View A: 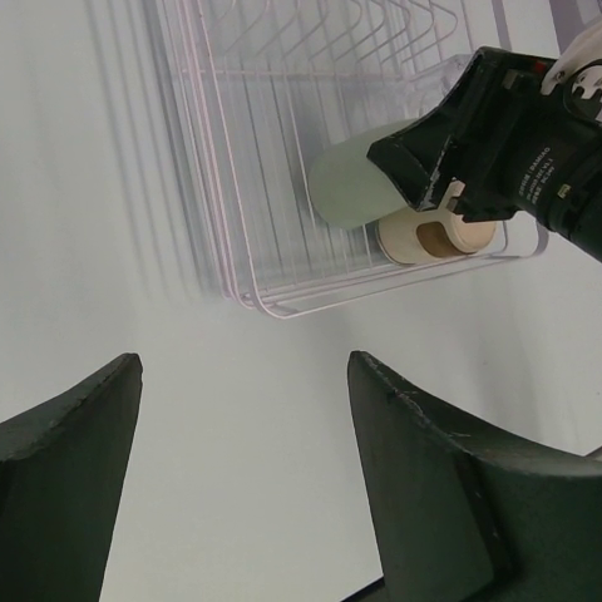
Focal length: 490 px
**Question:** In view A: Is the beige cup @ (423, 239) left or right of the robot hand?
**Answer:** right

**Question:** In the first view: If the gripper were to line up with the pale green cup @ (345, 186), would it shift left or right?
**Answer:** right

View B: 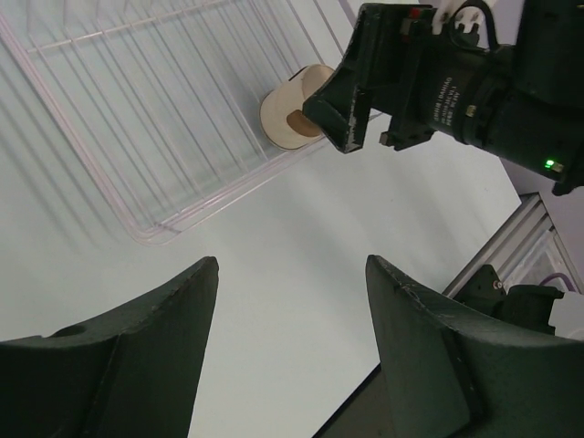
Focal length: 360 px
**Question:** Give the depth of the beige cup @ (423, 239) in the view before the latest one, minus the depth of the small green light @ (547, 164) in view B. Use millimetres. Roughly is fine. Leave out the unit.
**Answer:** 234

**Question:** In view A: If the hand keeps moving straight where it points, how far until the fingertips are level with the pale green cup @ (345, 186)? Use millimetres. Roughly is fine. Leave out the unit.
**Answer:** 261

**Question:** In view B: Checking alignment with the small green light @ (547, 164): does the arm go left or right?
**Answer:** right

